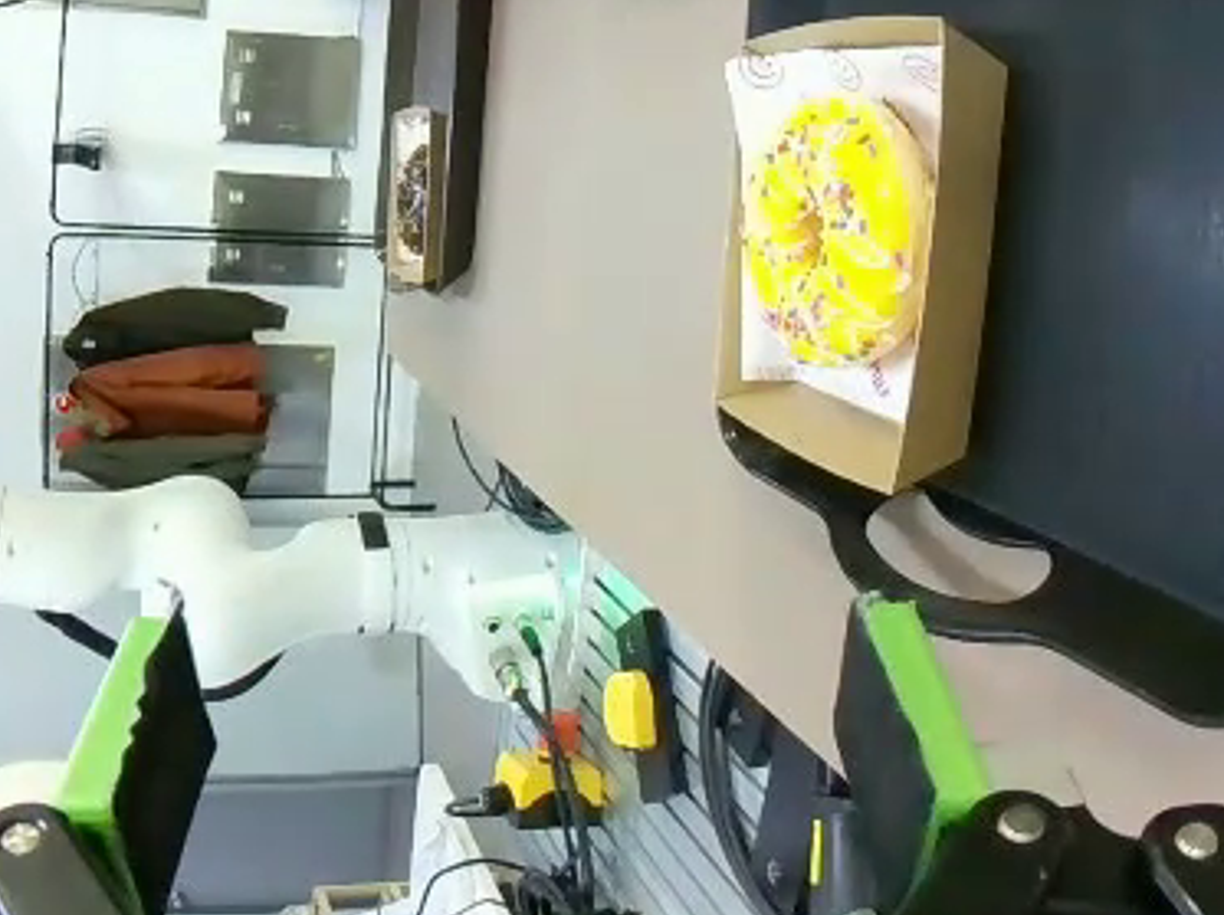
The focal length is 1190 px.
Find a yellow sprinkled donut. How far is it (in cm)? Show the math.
Location: (841, 185)
Edges: (836, 100), (836, 362)
Apparent span = 362 - 100 = 262 px
Physical span ~ 8.8 cm
Depth = focal length * physical span / apparent span = 1190 * 8.8 / 262 = 40.0 cm
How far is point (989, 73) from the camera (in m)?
0.335
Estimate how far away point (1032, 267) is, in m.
0.334
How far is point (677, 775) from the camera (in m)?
0.855
